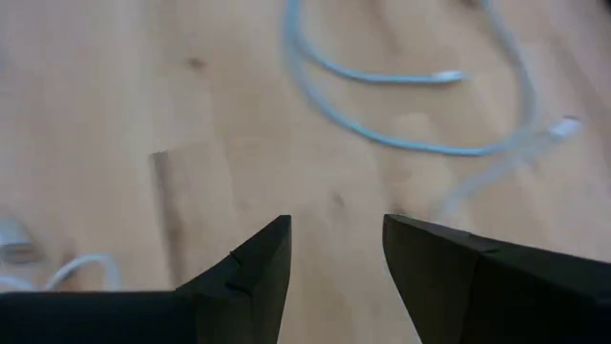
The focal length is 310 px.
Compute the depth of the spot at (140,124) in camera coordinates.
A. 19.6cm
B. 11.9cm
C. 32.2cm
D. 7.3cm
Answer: A
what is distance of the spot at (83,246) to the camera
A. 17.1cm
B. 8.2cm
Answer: A
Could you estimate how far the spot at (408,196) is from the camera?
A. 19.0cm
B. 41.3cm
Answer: A
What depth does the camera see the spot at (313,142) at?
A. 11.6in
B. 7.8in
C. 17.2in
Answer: B
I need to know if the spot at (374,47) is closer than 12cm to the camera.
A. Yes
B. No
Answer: B
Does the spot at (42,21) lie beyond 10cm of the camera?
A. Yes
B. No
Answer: A
